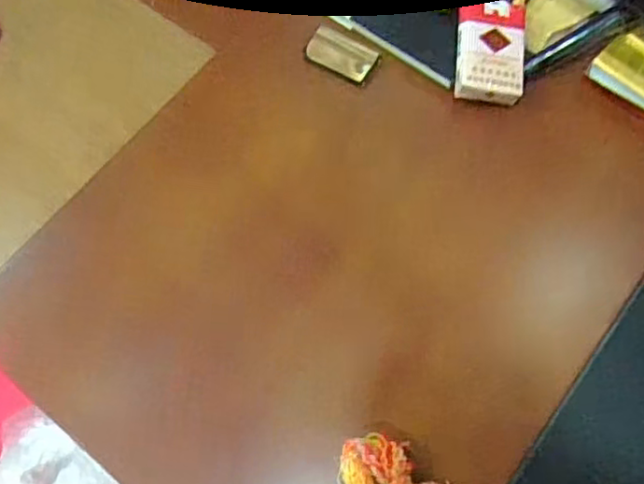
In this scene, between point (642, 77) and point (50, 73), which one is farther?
point (50, 73)

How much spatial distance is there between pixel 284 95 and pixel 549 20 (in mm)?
245

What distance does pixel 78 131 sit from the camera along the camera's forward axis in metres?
1.601

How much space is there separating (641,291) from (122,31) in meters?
1.405

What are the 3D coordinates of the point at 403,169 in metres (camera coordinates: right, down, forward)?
(0.070, -0.062, 0.568)

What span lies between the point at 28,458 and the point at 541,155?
0.690 m

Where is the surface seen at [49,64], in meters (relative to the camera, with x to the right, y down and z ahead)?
(-0.659, -0.428, 1.600)

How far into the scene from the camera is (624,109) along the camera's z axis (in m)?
0.551

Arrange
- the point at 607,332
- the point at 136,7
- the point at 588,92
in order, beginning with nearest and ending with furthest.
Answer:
1. the point at 607,332
2. the point at 588,92
3. the point at 136,7

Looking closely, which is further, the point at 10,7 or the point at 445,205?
the point at 10,7

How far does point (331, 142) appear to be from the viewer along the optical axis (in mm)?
570

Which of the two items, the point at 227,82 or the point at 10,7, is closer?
the point at 227,82

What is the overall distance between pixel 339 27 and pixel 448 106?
0.127 metres

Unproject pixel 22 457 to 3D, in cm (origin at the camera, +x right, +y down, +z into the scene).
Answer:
(-36.7, 26.4, 81.0)

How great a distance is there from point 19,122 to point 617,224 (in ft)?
4.816

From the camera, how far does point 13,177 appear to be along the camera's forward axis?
1579 mm

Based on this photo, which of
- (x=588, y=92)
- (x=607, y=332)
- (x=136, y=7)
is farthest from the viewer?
(x=136, y=7)

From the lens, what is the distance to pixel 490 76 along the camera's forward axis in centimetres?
54.3

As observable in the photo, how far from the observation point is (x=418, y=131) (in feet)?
1.883

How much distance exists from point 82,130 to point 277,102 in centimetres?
116.7

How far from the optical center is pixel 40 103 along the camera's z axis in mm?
1605

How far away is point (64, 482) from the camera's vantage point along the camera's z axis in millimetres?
853

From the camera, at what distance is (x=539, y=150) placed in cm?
56.2
